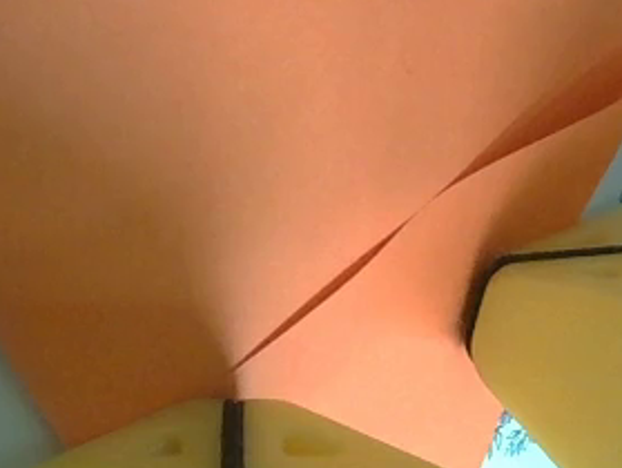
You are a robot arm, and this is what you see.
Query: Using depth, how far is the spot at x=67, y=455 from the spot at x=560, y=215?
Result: The spot at x=560, y=215 lies at a distance from the spot at x=67, y=455 of about 77 mm.
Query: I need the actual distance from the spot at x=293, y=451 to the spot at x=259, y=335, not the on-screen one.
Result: The distance separating the spot at x=293, y=451 and the spot at x=259, y=335 is roughly 16 mm.
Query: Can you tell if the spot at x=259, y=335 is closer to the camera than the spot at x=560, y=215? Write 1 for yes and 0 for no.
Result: 1
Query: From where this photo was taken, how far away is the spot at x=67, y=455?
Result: From the lens, the spot at x=67, y=455 is about 79 mm away.
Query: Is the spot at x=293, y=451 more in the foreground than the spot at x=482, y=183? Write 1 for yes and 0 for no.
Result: 1
